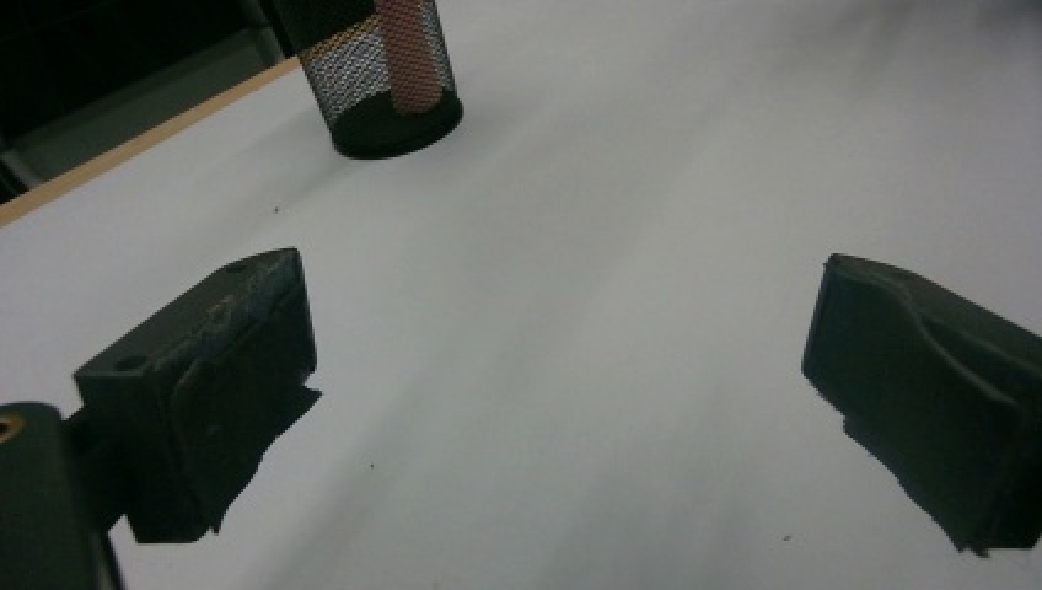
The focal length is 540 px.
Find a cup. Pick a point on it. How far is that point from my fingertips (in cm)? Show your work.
Where the fingertips would meet: at (568, 304), depth ≈ 11.2 cm
Cup: at (382, 74), depth ≈ 28.6 cm
Ahead = object depth − fingertip depth = 28.6 − 11.2 = 17.4 cm
Right of the fingertips ≈ -8.5 cm
Down from the fingertips ≈ -12.0 cm
Distance = √(ahead² + right² + down²) = √(17.4² + (-8.5)² + (-12.0)²) = 22.8 cm
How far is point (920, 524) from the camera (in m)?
0.127
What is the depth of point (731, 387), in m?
0.163
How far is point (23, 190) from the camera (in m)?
1.289
